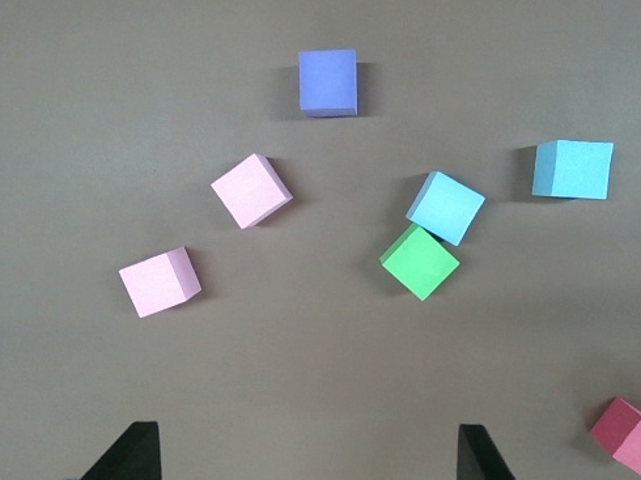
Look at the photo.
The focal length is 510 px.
Is the green foam cube at (x=419, y=262)'s center x pixel coordinate less than the light blue foam cube at (x=569, y=168)'s?
Yes.
Measuring how far the green foam cube at (x=419, y=262) is from the hot pink block at (x=625, y=432), with the tape's end hooked on the hot pink block at (x=625, y=432), which way does the tape run across the photo: left or right?
Left.
Which of the light blue foam cube at (x=569, y=168) or the light blue block at (x=445, y=207) could be slid right, as the camera sees it, without getting any closer to the other?
The light blue foam cube.
For someone facing the lens head-on, which arm, right or left, would have to reach across their body to touch the hot pink block at (x=625, y=432)?
Right.
Which image direction, left or right, takes a centred tool toward the light blue block at (x=445, y=207)?
Right.
